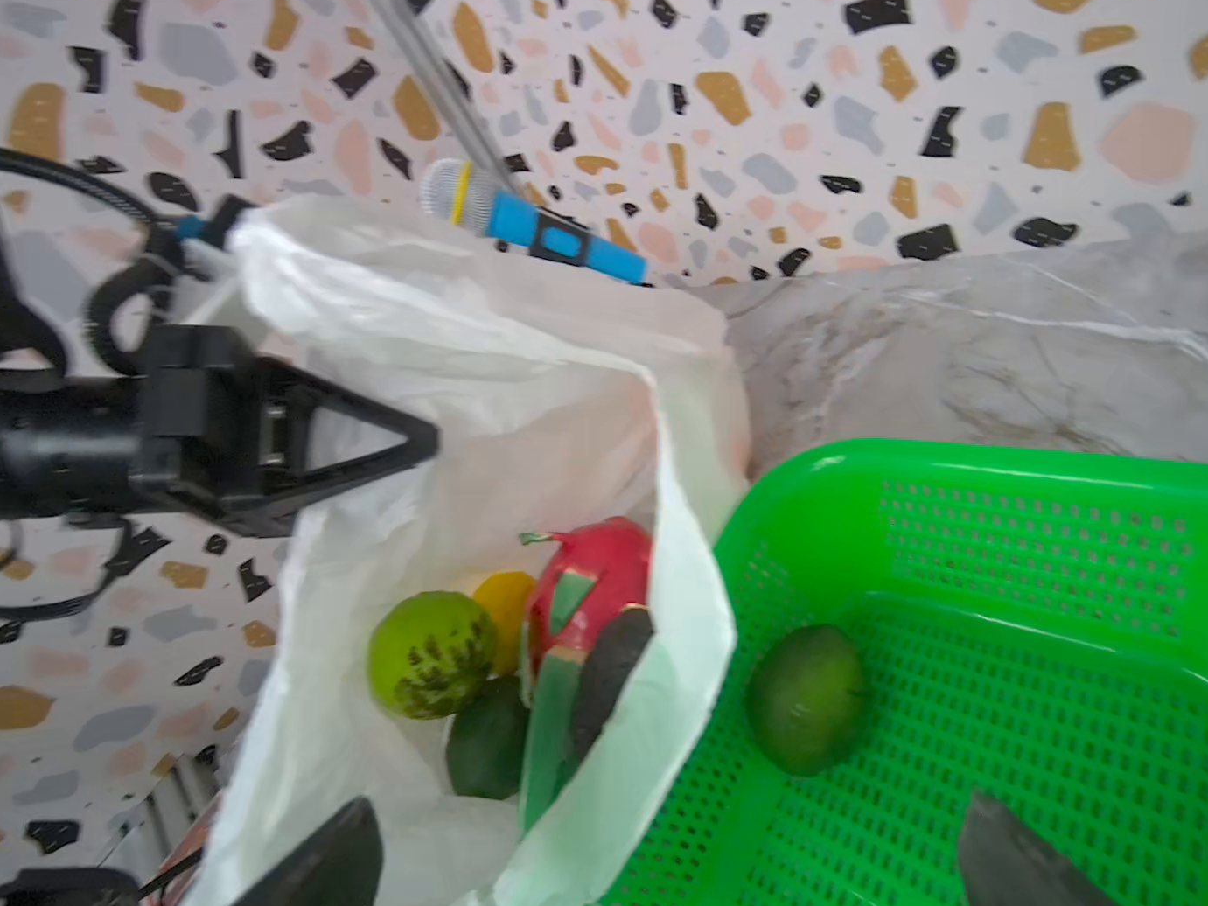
If a tool sweeps the dark avocado leftward in the camera image, does the dark avocado get closer to the round green fruit at column 807, row 695? No
Suppose a pointer is wrongly resting on the round green fruit at column 807, row 695 instead of the bumpy green fruit at column 431, row 653. To fix it, should it slide right or left in the picture? Left
